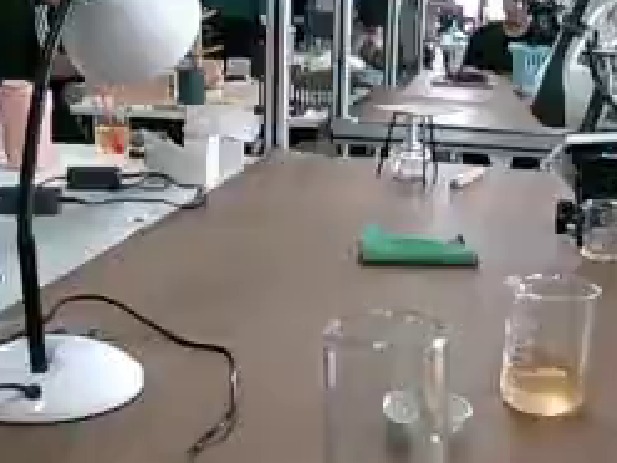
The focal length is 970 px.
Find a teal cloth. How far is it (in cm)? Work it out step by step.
Location: (384, 247)
Opposite edges: (361, 245), (466, 245)
Apparent size = 466 − 361 = 105 px
True size ≈ 13.7 cm
Distance from the camera = focal length × true size / apparent size = 970 × 13.7 / 105 = 126.6 cm
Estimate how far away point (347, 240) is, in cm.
129.1
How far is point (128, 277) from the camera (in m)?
1.06
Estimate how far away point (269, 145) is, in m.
2.04
